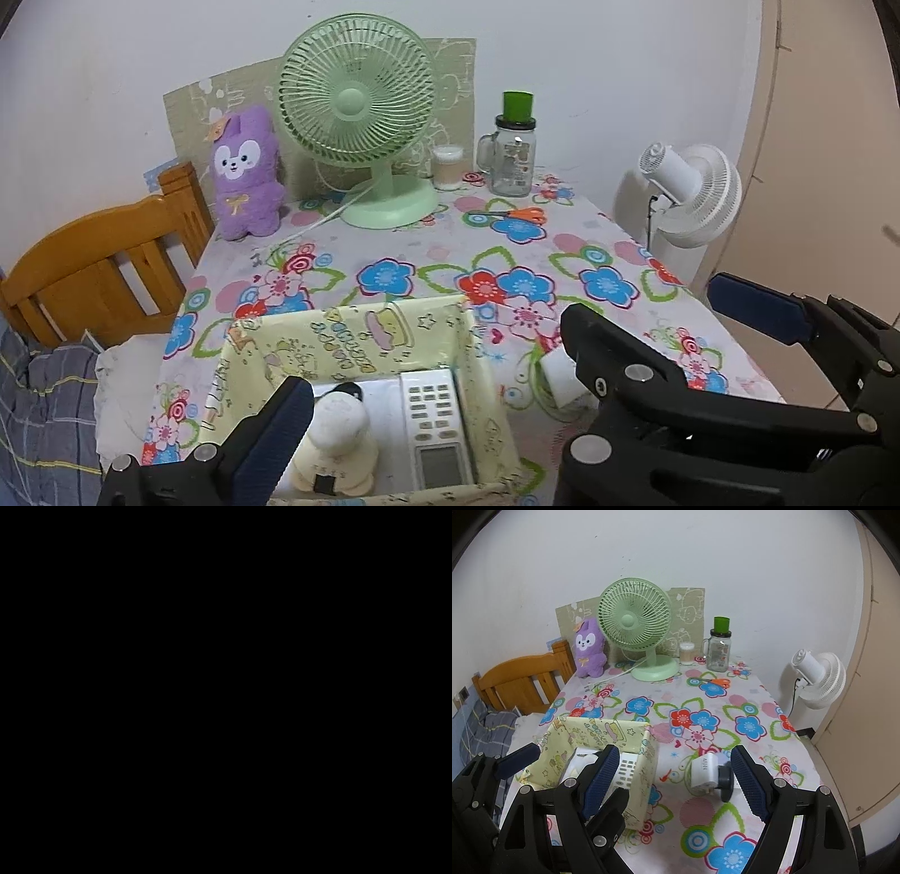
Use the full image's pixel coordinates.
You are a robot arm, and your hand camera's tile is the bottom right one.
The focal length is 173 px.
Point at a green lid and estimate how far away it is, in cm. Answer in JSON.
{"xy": [721, 624], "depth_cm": 48.6}
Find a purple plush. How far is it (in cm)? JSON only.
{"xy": [591, 650], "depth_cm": 53.9}
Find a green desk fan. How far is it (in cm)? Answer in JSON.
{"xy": [637, 628], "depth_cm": 40.1}
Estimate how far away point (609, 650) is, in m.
0.647
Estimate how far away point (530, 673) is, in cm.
61.2
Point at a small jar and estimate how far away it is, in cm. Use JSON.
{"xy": [687, 653], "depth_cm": 60.3}
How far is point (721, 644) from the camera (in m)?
0.518
